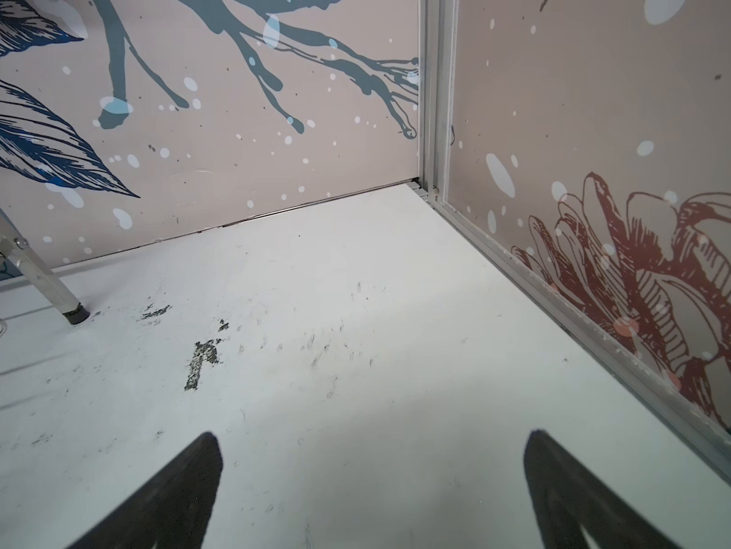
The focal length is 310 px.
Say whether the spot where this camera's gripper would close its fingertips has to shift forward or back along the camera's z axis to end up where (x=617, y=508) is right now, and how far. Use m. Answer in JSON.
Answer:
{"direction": "back", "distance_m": 0.031}

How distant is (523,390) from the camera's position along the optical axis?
0.697 feet

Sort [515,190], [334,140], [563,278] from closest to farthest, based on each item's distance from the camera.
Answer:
[563,278] < [515,190] < [334,140]

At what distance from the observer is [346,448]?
0.20 m

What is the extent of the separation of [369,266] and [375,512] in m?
0.21

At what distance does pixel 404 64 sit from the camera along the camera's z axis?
429mm

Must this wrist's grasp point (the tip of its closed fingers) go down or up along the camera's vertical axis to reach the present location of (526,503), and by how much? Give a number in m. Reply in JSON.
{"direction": "down", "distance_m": 0.066}

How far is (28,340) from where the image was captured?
298 mm

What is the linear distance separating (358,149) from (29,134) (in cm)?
39.3

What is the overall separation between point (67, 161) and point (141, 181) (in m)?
0.07

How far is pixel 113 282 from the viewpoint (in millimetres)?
354

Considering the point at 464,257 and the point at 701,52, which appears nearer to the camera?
the point at 701,52

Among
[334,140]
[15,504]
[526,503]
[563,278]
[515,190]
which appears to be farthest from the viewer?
[334,140]

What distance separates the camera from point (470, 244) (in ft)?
1.14

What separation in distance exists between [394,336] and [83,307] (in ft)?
1.05

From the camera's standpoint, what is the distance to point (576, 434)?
7.41 inches

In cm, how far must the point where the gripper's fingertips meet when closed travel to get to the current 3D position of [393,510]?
10.4

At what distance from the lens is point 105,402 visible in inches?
9.41

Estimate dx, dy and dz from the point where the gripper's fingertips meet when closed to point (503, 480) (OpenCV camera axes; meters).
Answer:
(0.077, 0.060, 0.080)

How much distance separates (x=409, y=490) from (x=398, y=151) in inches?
17.44

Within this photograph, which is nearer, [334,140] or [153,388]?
[153,388]

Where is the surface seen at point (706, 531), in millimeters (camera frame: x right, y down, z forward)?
(170, 119, 149)

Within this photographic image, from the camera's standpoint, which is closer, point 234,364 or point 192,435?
point 192,435

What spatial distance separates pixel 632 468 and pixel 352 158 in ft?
1.47

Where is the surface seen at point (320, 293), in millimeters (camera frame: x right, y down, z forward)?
(-44, 17, 310)

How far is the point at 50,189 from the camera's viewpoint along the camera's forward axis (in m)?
0.39

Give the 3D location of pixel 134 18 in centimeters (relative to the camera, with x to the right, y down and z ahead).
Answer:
(-24.9, -25.9, 33.6)
